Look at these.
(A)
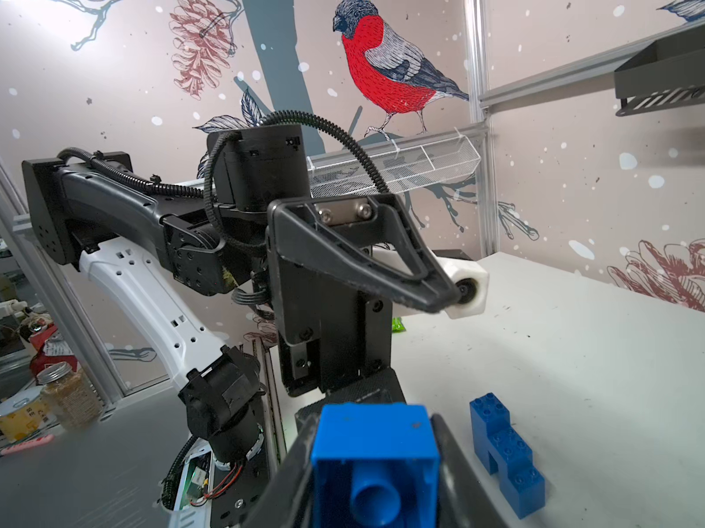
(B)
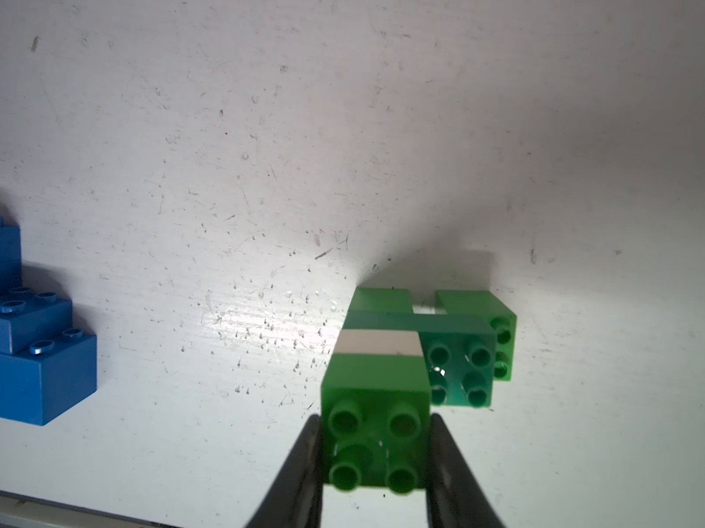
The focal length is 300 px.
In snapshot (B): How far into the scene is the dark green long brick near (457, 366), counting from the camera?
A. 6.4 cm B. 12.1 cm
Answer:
B.
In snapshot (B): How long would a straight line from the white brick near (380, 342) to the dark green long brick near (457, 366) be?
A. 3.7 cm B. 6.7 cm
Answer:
A.
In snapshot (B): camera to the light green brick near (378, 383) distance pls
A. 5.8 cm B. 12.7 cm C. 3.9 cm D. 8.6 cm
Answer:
D.
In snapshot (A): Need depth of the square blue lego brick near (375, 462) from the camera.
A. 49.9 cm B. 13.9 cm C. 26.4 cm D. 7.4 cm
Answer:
D.
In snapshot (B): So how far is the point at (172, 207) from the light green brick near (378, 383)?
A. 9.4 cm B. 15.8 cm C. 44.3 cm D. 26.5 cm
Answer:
B.
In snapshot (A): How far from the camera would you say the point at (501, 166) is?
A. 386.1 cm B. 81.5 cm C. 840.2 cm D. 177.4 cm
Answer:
B.
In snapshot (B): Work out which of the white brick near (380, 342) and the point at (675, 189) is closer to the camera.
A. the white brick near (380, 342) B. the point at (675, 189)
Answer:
A.
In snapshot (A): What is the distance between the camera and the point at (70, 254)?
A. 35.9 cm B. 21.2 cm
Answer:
A.
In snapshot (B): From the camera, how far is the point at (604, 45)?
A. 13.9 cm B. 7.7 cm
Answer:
A.
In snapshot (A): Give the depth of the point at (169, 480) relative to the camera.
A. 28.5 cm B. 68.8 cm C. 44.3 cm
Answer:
C.
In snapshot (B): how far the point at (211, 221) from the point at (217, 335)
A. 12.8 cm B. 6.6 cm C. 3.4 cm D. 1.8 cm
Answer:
B.
